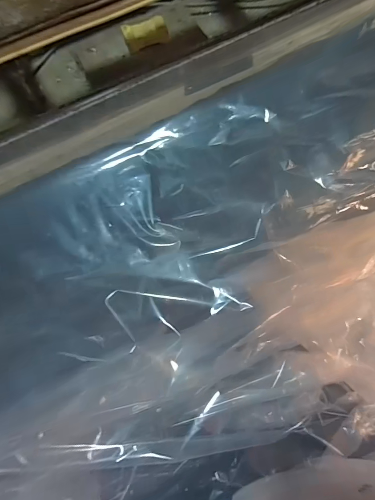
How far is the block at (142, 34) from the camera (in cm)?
33.4
